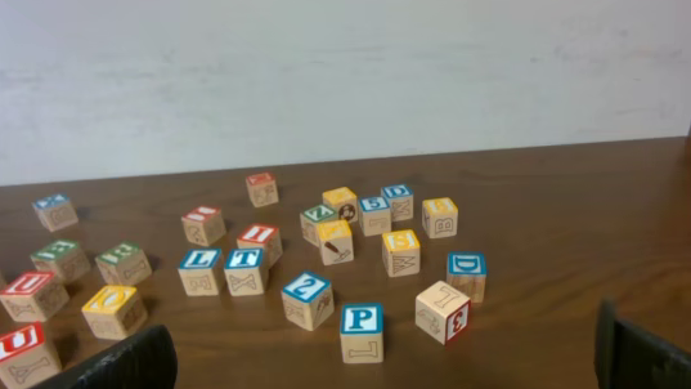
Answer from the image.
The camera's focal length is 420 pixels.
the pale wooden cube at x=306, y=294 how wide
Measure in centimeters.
around 4.6cm
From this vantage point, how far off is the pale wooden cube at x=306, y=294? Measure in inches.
around 12.8in
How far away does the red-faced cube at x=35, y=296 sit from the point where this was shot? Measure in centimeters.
around 33.8cm
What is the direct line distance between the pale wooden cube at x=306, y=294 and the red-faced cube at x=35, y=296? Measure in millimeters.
around 225mm
